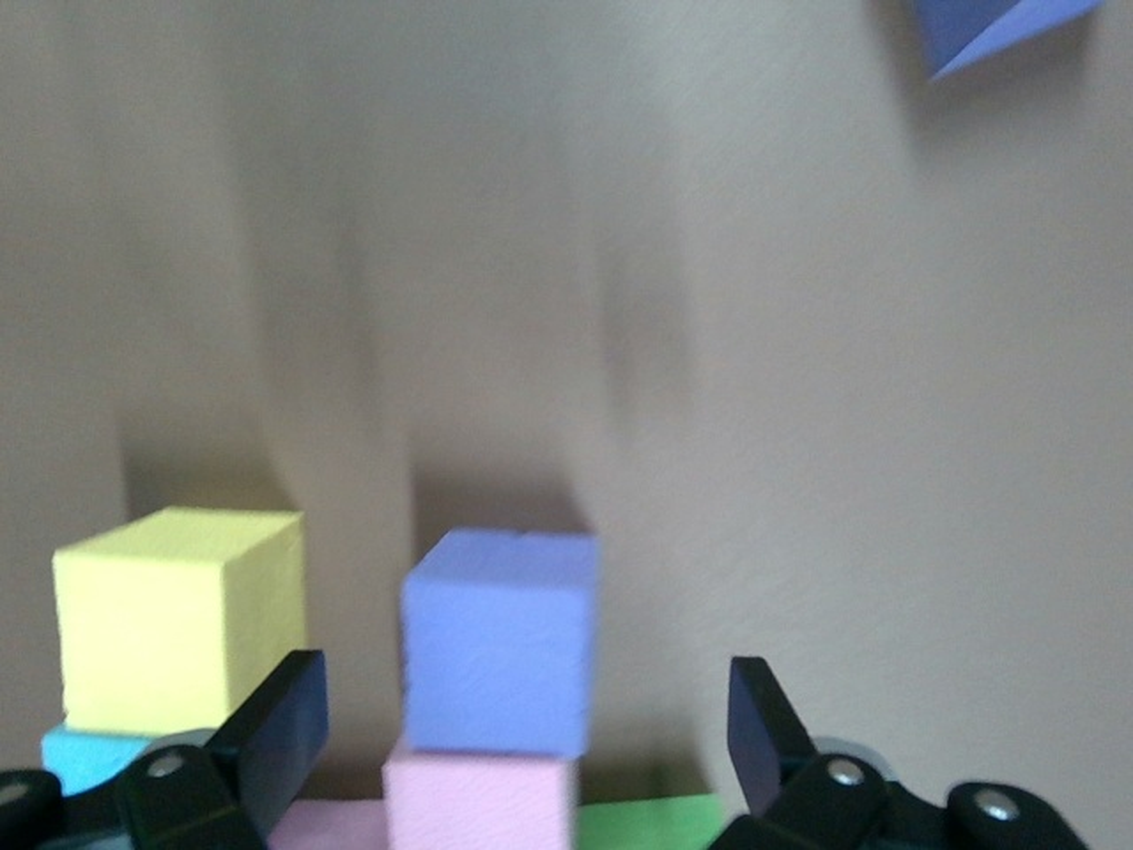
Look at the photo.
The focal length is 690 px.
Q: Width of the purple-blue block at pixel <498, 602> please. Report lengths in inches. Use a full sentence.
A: Width-wise, the purple-blue block at pixel <498, 602> comes in at 2.4 in.
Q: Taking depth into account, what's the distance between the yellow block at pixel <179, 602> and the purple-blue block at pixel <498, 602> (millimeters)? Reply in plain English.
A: Straight-line distance, the yellow block at pixel <179, 602> to the purple-blue block at pixel <498, 602>: 106 mm.
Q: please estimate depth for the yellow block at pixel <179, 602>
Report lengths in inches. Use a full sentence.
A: The range from the camera to the yellow block at pixel <179, 602> is 8.8 in.
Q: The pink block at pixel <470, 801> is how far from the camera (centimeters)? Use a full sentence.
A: From the lens, the pink block at pixel <470, 801> is about 21.8 cm away.
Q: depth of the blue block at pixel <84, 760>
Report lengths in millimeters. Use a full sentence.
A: In camera coordinates, the blue block at pixel <84, 760> has a depth of 225 mm.
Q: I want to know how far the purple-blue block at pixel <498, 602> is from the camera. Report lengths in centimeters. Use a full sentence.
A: The estimated depth of the purple-blue block at pixel <498, 602> from the camera is 21.5 cm.
